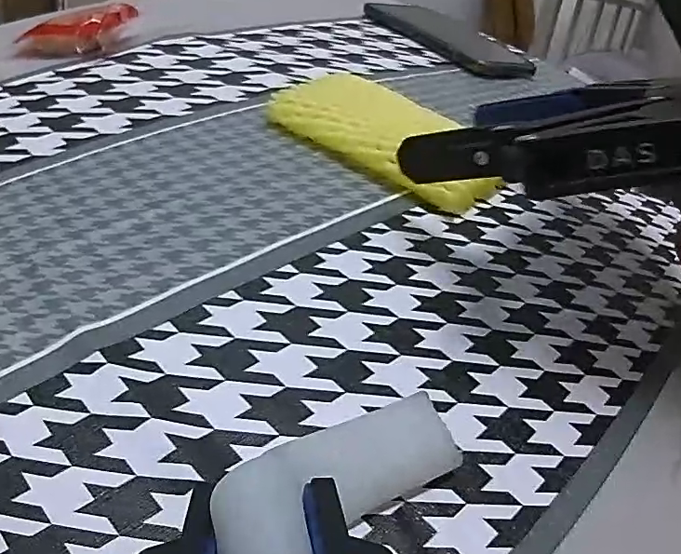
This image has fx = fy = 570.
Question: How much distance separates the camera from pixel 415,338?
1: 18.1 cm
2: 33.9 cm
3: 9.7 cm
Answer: 1

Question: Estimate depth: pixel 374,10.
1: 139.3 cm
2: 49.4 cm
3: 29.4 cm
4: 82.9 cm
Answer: 2

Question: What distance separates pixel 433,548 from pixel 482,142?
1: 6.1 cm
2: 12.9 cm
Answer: 2

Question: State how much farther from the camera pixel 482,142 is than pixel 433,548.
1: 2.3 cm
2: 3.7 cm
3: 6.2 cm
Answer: 3

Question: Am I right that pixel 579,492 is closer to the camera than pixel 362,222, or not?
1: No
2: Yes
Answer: 2

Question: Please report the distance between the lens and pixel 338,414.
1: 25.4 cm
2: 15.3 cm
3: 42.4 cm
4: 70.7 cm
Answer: 2

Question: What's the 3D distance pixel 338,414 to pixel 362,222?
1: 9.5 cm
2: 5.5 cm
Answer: 1

